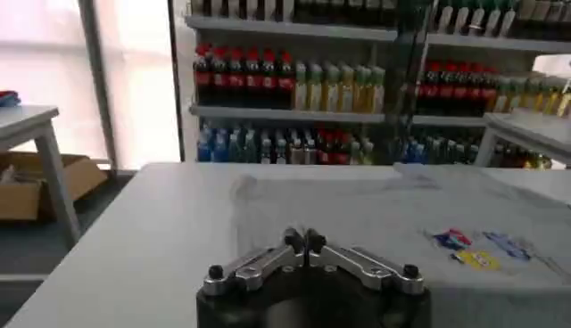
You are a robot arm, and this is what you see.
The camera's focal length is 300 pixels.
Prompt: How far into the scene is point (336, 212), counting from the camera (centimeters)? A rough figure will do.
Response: 46cm

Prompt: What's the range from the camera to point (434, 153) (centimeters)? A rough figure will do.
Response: 146cm

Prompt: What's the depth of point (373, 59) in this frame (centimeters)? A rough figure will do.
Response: 159cm

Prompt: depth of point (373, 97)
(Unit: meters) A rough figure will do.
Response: 1.35m

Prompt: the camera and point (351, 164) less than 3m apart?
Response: Yep

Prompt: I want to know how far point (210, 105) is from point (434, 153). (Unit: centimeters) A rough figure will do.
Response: 110cm

